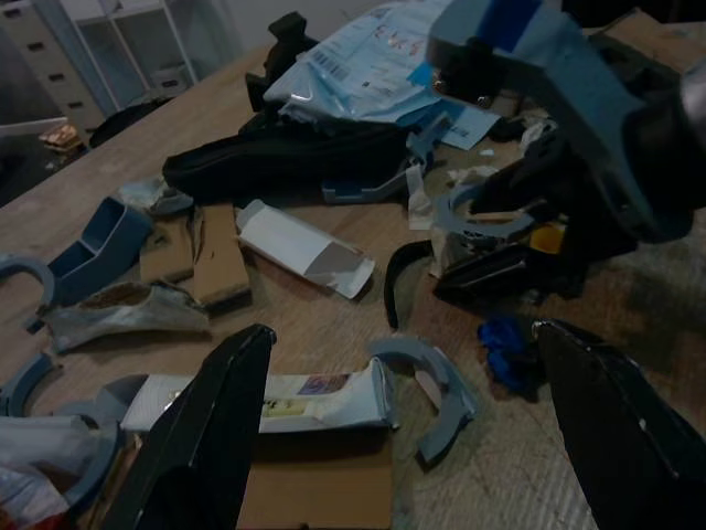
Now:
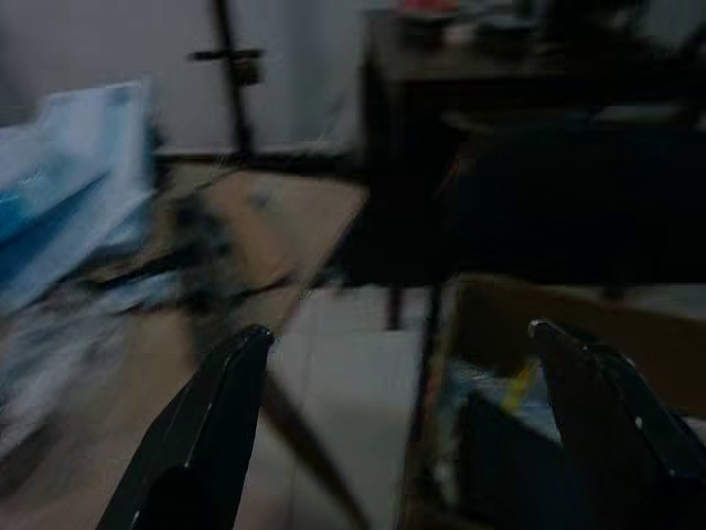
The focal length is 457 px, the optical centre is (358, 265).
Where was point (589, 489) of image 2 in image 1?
on the gripper
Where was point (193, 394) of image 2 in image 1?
on the gripper
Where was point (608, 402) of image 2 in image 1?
on the gripper
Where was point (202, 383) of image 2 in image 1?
on the gripper
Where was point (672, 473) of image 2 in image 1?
on the gripper
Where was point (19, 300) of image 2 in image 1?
[479, 127]
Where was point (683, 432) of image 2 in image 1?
on the gripper
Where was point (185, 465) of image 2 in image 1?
on the gripper
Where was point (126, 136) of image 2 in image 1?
out of view
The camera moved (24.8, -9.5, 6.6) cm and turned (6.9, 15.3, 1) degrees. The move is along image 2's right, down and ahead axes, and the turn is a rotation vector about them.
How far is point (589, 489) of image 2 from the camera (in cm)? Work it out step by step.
Same point in image 1: it moves with the camera, so can't triangulate
Estimated depth ~ 8.3 cm
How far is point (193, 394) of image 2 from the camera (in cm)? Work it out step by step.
Same point in image 1: it moves with the camera, so can't triangulate
Estimated depth ~ 7.8 cm
